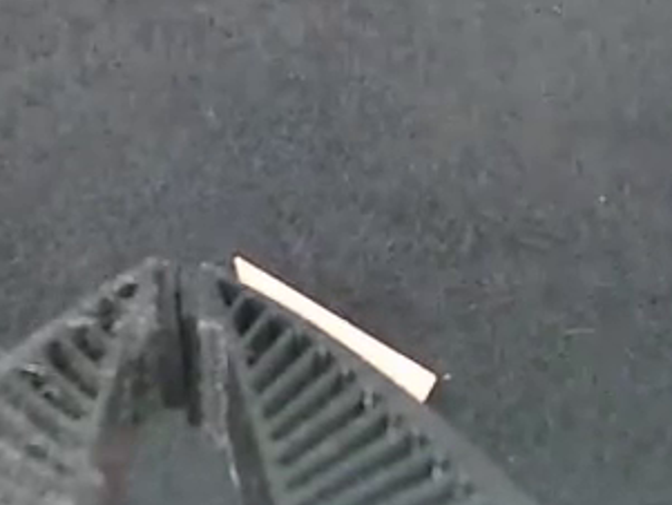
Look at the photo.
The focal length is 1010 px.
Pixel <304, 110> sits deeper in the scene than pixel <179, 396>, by 3.2 cm.
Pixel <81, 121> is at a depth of 15.6 cm.
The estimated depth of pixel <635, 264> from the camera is 16.6 cm.
